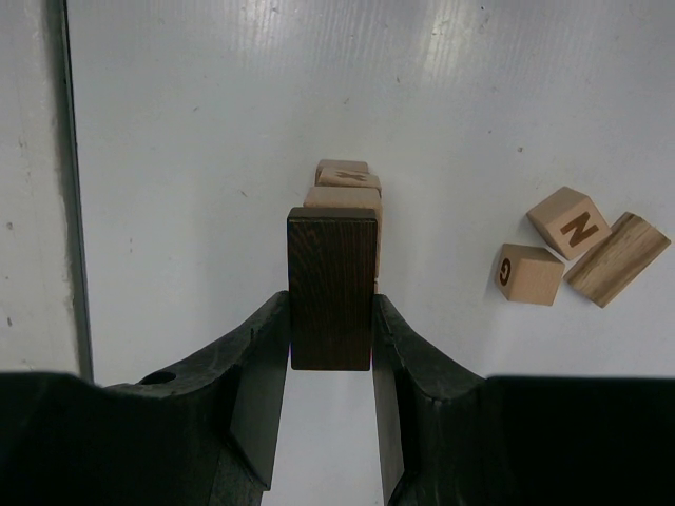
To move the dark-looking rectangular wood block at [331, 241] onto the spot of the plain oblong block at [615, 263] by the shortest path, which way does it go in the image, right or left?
right
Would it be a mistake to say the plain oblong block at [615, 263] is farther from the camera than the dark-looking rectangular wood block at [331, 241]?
no
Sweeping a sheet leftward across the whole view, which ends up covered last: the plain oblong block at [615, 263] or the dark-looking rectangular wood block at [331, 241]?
the dark-looking rectangular wood block
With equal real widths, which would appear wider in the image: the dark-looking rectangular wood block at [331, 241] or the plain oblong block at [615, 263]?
the dark-looking rectangular wood block
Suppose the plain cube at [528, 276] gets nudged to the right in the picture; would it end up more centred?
no
